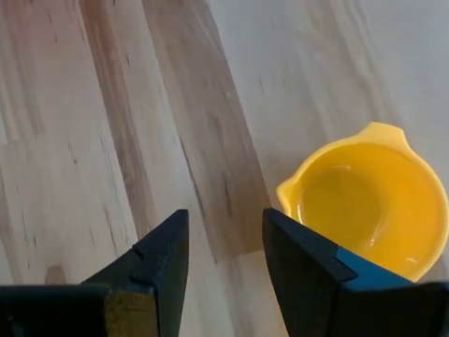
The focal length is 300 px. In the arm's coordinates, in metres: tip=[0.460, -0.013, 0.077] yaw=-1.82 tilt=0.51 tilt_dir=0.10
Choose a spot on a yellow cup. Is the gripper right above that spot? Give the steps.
Yellow cup: at (364, 193)
Spot straight below the gripper: (242, 214)
Gap right in the image ≈ 0.072 m
Gap up in the image ≈ 0.013 m
Image right, in the arm's axes = (cos(yaw), sin(yaw)) = (cos(-1.82), sin(-1.82)) = (-0.247, -0.969)
Image up, in the arm's axes = (-sin(yaw), cos(yaw)) = (0.969, -0.247)
Move = gap right × image right + gap up × image up = 0.072 × (-0.247, -0.969) + 0.013 × (0.969, -0.247) = (-0.005, -0.073) m
New position = tip + move = (0.460, -0.013) + (-0.005, -0.073) = (0.455, -0.086) m
Distance to move = √((-0.005)² + (-0.073)²) = 0.073 m
Lined up (within 0.02 m)? 0.073 ≥ 0.02, so no
